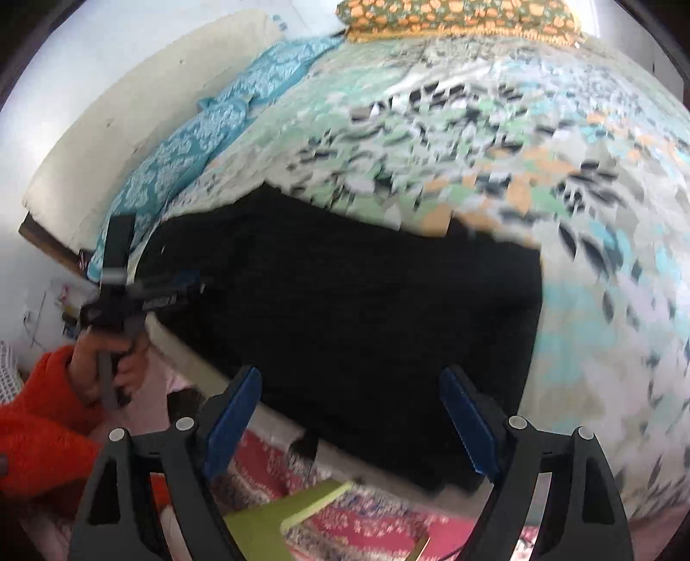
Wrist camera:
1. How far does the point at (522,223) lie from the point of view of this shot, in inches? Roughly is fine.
Around 7 in.
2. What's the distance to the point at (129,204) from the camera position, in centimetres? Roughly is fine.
55 cm.
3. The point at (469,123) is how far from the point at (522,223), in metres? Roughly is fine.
They're about 0.20 m apart.
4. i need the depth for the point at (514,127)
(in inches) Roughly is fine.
Depth: 10 in.
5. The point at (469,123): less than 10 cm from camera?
no
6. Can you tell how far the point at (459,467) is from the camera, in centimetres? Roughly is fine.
13 cm or so.
